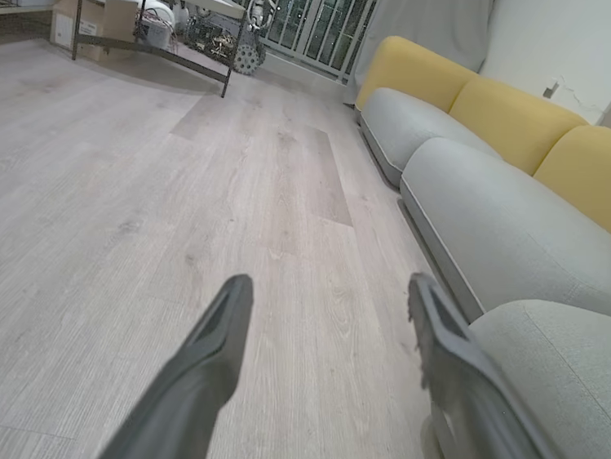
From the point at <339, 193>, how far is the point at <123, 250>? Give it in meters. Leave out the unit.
0.96

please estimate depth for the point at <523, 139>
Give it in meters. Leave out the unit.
1.98

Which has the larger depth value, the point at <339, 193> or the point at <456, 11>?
point at <456, 11>

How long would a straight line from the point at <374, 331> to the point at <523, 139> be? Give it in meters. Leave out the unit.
1.56

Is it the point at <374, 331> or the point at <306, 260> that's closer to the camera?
point at <374, 331>

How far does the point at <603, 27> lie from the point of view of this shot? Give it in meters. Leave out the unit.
2.06

